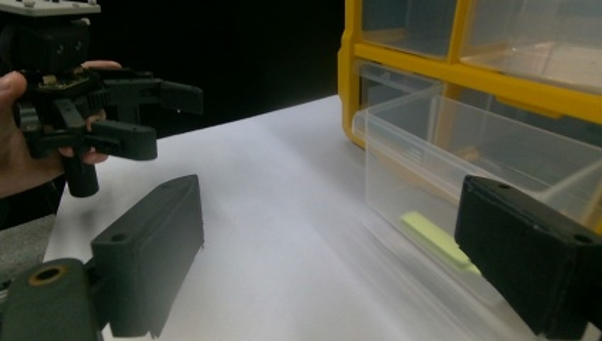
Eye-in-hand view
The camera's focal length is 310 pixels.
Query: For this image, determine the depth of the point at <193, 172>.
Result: About 354 mm.
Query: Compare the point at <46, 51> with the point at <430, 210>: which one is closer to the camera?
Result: The point at <430, 210>.
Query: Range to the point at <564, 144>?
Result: About 177 mm.
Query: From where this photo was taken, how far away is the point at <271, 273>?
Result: About 229 mm.
